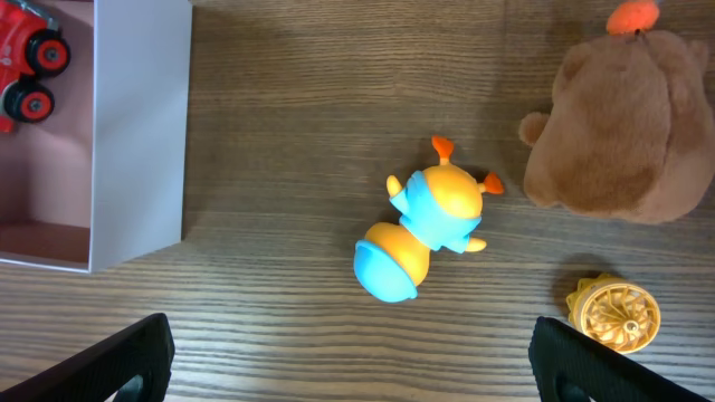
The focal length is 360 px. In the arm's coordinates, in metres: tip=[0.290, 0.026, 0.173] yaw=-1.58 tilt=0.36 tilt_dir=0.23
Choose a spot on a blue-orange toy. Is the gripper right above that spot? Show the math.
Blue-orange toy: at (438, 202)
Where the gripper would land: (375, 233)
Error right in the picture ≈ 0.040 m
Error up in the picture ≈ 0.022 m
Picture right, in the arm's axes = (cos(yaw), sin(yaw)) = (cos(-1.58), sin(-1.58)) = (-0.009, -1.000)
Picture up, in the arm's axes = (-sin(yaw), cos(yaw)) = (1.000, -0.009)
Move = error right × picture right + error up × picture up = 0.040 × (-0.009, -1.000) + 0.022 × (1.000, -0.009) = (0.022, -0.040) m
Goal = tip + move = (0.290, 0.026) + (0.022, -0.040) = (0.312, -0.014) m
Distance to move = √(0.022² + (-0.040)²) = 0.046 m
Lined up (within 0.02 m)? 0.046 ≥ 0.02, so no
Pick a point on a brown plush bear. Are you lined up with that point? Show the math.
Brown plush bear: at (621, 165)
Where the gripper would land: (375, 233)
Error right in the picture ≈ 0.127 m
Error up in the picture ≈ 0.044 m
Picture right, in the arm's axes = (cos(yaw), sin(yaw)) = (cos(-1.58), sin(-1.58)) = (-0.009, -1.000)
Picture up, in the arm's axes = (-sin(yaw), cos(yaw)) = (1.000, -0.009)
Move = error right × picture right + error up × picture up = 0.127 × (-0.009, -1.000) + 0.044 × (1.000, -0.009) = (0.043, -0.127) m
Goal = tip + move = (0.290, 0.026) + (0.043, -0.127) = (0.333, -0.101) m
Distance to move = √(0.043² + (-0.127)²) = 0.134 m
Lined up (within 0.02 m)? 0.134 ≥ 0.02, so no
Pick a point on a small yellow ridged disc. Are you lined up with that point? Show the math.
Small yellow ridged disc: at (615, 308)
Where the gripper would land: (375, 233)
Error right in the picture ≈ 0.161 m
Error up in the picture ≈ -0.051 m
Picture right, in the arm's axes = (cos(yaw), sin(yaw)) = (cos(-1.58), sin(-1.58)) = (-0.009, -1.000)
Picture up, in the arm's axes = (-sin(yaw), cos(yaw)) = (1.000, -0.009)
Move = error right × picture right + error up × picture up = 0.161 × (-0.009, -1.000) + (-0.051) × (1.000, -0.009) = (-0.052, -0.161) m
Goal = tip + move = (0.290, 0.026) + (-0.052, -0.161) = (0.238, -0.135) m
Distance to move = √((-0.052)² + (-0.161)²) = 0.169 m
Lined up (within 0.02 m)? 0.169 ≥ 0.02, so no
